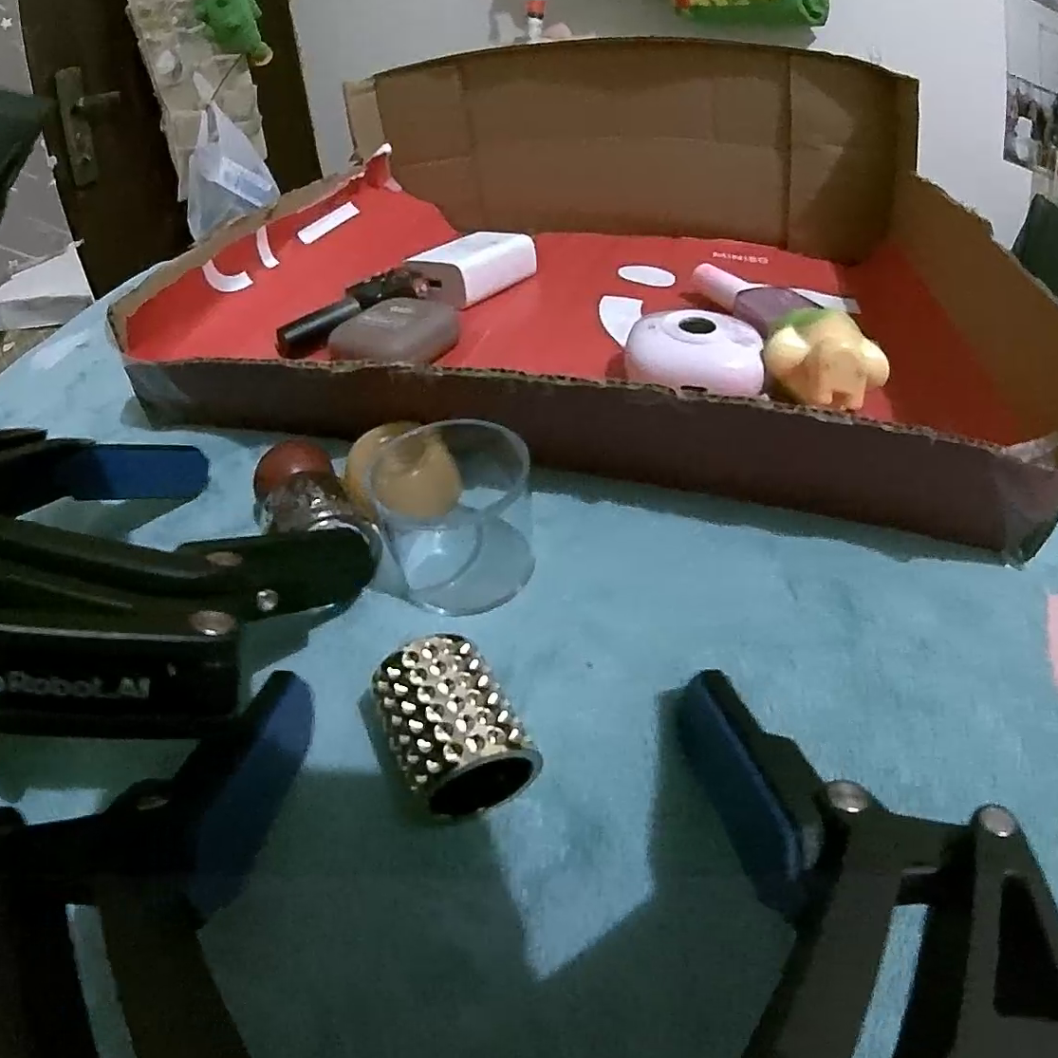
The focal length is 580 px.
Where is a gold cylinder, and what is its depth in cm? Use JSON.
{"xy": [458, 745], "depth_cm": 9.4}
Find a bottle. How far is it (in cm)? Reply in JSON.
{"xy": [311, 508], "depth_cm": 14.3}
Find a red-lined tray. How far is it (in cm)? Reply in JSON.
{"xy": [586, 408], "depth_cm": 14.6}
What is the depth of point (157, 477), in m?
0.175
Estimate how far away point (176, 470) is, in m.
0.182
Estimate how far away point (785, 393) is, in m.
0.180
